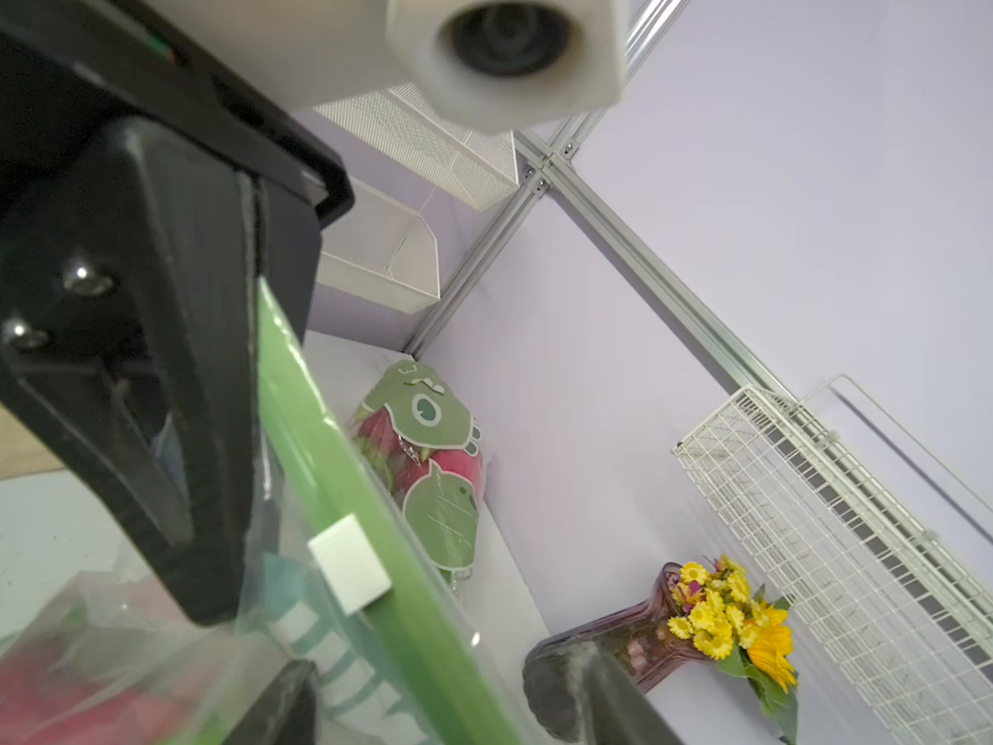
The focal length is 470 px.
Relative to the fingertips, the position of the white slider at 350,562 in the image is higher.
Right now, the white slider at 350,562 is 37 millimeters from the gripper tips.
